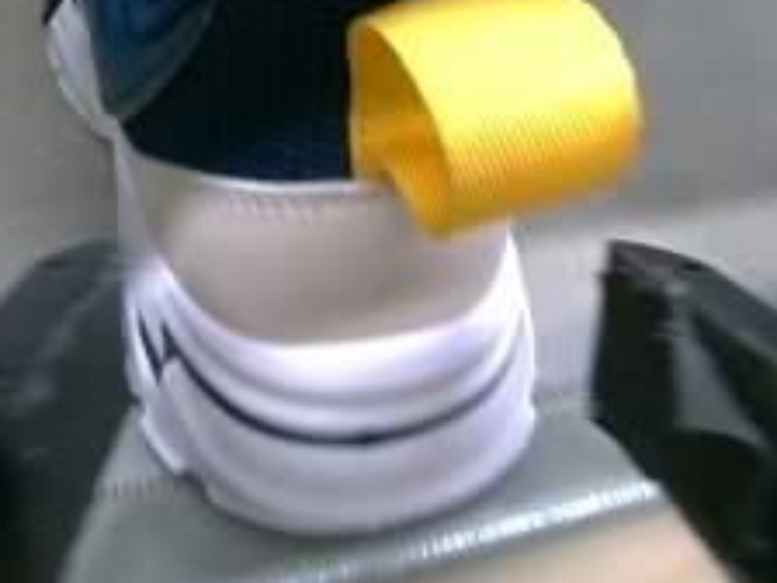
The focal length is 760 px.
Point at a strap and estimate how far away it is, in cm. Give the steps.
Position in the image: (494, 105)
Opposite edges: (352, 134), (628, 65)
Span in the image = √((628 − 352)² + (134 − 65)²) = 284 px
Physical span ≈ 3.2 cm
Distance = focal length × physical span ÷ span in the image = 760 × 3.2 ÷ 284 = 8.6 cm
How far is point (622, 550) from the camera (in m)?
0.147
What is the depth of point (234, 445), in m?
0.129
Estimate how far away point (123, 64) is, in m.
0.108
